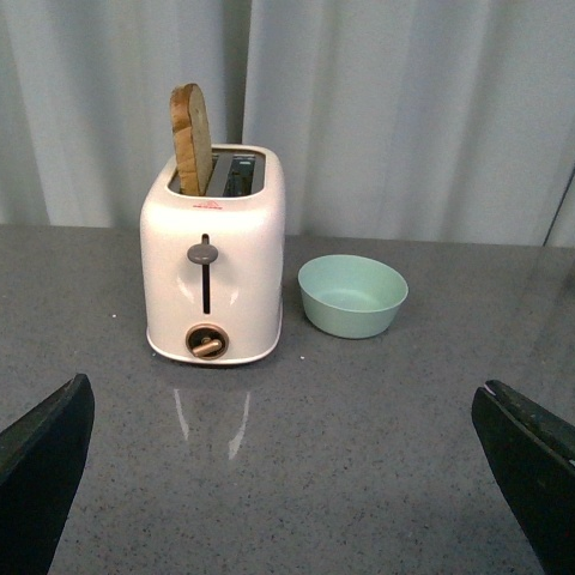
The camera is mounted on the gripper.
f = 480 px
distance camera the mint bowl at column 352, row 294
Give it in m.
0.584 meters

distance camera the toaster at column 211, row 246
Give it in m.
0.376 meters

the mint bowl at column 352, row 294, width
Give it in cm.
11.3 centimeters

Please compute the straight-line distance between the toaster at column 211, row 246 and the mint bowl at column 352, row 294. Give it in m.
0.266 meters

